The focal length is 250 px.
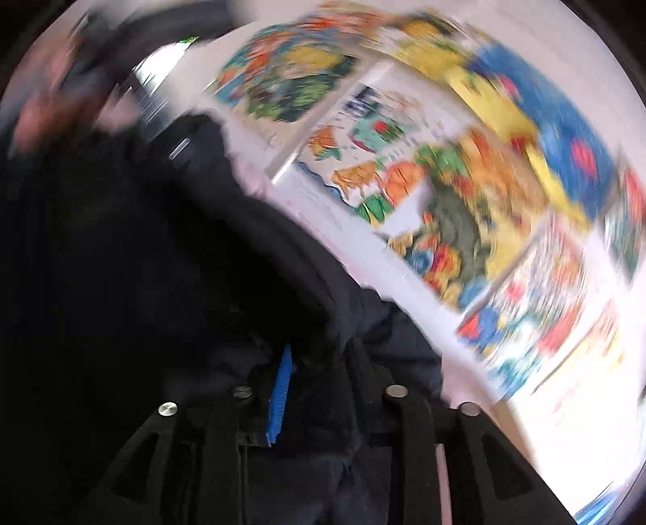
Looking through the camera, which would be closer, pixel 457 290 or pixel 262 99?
pixel 457 290

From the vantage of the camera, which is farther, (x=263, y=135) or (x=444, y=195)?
(x=263, y=135)

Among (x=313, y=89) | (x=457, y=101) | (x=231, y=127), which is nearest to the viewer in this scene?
(x=457, y=101)

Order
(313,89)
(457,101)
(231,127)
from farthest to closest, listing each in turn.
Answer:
(231,127)
(313,89)
(457,101)

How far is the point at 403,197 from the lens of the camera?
477mm

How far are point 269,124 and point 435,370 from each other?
0.653m

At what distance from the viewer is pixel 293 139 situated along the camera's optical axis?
53.8 cm

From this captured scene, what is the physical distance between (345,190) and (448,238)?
240mm

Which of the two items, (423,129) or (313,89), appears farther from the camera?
(313,89)

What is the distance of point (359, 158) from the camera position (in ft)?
1.600

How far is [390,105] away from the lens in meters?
0.451

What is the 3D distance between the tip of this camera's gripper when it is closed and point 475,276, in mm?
454

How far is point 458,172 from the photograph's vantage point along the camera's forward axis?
0.426m

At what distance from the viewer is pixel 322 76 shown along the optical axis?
488 mm

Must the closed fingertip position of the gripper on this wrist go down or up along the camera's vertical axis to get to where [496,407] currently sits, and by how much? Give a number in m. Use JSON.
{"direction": "down", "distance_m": 0.243}

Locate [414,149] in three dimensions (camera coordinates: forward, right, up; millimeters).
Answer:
(452, 204, 282)

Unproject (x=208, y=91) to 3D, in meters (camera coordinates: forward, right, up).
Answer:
(0.618, -0.390, 0.669)

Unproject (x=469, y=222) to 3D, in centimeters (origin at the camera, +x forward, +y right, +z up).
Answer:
(43.4, 30.6, 12.0)

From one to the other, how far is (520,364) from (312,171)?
66.6cm

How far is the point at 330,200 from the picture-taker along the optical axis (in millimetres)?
528

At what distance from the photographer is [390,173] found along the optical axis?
1.562 feet

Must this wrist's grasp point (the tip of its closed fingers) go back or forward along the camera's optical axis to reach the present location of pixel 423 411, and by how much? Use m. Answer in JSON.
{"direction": "back", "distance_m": 0.070}

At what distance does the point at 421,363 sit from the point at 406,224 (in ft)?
1.200

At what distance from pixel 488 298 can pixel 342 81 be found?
0.617 metres

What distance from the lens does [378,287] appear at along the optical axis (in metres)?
0.521

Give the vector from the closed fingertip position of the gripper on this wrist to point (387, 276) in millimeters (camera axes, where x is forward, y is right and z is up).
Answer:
(383, 141, 47)

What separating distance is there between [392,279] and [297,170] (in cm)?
33.1
